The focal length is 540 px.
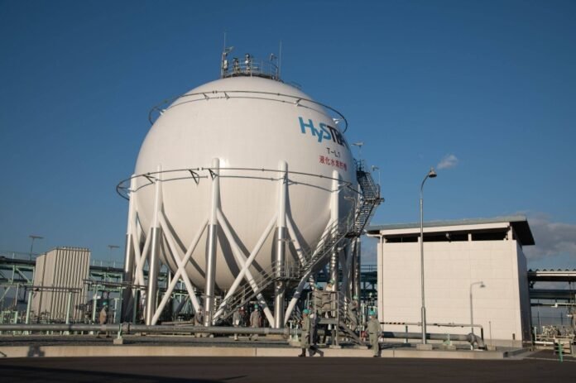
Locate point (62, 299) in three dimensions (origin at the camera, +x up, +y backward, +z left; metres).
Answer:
(-7.30, -36.84, 15.29)

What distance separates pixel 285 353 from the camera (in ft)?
56.6

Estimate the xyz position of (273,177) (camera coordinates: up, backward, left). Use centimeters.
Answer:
(62, -2403, 64)

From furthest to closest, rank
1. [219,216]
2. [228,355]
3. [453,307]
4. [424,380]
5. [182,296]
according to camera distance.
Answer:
[182,296] → [453,307] → [219,216] → [228,355] → [424,380]

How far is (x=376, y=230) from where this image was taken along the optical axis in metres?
36.9

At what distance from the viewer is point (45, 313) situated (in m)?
32.3

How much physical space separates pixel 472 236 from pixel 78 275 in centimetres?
2665

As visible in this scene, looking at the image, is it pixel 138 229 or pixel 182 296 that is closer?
pixel 138 229

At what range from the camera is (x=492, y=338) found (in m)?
31.2

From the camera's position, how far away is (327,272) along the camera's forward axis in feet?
96.9

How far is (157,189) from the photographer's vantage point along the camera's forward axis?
81.9ft

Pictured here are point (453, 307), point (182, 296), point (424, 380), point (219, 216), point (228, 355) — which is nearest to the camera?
point (424, 380)

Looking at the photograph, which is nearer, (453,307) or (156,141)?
(156,141)

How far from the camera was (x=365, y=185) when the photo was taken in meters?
31.7

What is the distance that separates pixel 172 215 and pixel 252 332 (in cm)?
738

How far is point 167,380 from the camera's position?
30.1 ft

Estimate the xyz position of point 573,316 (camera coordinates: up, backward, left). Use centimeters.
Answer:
(-842, -3659, -1920)

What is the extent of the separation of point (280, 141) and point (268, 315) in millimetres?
7776

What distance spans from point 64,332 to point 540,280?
35.6m

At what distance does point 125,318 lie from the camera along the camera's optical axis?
1070 inches

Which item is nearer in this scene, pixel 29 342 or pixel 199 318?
pixel 29 342

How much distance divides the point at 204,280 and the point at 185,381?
16.0 metres

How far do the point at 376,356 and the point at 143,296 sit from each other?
13510 mm
